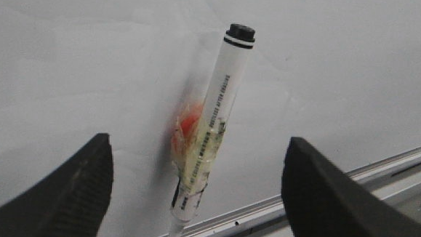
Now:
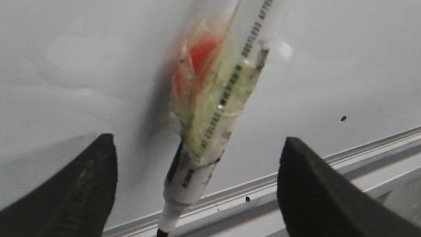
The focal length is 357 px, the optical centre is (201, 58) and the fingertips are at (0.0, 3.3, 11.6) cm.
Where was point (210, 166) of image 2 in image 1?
[197, 195]
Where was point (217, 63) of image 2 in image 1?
[196, 131]
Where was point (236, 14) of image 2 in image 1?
[205, 103]
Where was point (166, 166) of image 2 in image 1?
[171, 197]
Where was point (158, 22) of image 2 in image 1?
[160, 109]
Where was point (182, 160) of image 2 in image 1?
[180, 192]
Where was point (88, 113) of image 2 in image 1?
[121, 165]
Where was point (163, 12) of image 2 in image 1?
[163, 103]
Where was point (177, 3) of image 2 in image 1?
[171, 97]
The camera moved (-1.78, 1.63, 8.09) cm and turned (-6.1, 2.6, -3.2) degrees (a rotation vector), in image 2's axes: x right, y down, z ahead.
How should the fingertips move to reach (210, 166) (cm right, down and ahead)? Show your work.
In image 1: (197, 195)
Lens distortion: small
Corrected for the turn = (197, 195) rotated by (6.1, -2.6, 3.2) degrees = (175, 152)
Shift in x = 175 - 210 = -35 px
Pixels from centre = 175 - 201 = -26 px
Depth = (focal length * move right - pixels from centre * move ahead) / shift = (357 * (-1.78) - (-26) * 8.09) / (-35) = (-635.46 - (-210.34)) / (-35) = -425.12 / (-35) = 12.1 cm
Right of the camera = (x - centre x) * depth / focal length = (210 - 201) * 12.1 / 357 = 0.3 cm
Down from the camera = (y - centre y) * depth / focal length = (166 - 58) * 12.1 / 357 = 3.7 cm
From the fingertips = (right, down, depth) - fingertips = (0.3, 3.7, 12.1) - (0.0, 3.3, 11.6) = (0.3, 0.4, 0.5) cm
Between the fingers? yes
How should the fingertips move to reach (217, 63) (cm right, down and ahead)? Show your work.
In image 1: (196, 131)
Lens distortion: small
Corrected for the turn = (196, 131) rotated by (6.1, -2.6, 3.2) degrees = (177, 91)
Shift in x = 177 - 217 = -40 px
Pixels from centre = 177 - 201 = -24 px
Depth = (focal length * move right - pixels from centre * move ahead) / shift = (357 * (-1.78) - (-24) * 8.09) / (-40) = (-635.46 - (-194.16)) / (-40) = -441.3 / (-40) = 11.0 cm
Right of the camera = (x - centre x) * depth / focal length = (217 - 201) * 11.0 / 357 = 0.5 cm
Down from the camera = (y - centre y) * depth / focal length = (63 - 58) * 11.0 / 357 = 0.2 cm
From the fingertips = (right, down, depth) - fingertips = (0.5, 0.2, 11.0) - (0.0, 3.3, 11.6) = (0.5, -3.1, -0.6) cm
Between the fingers? no
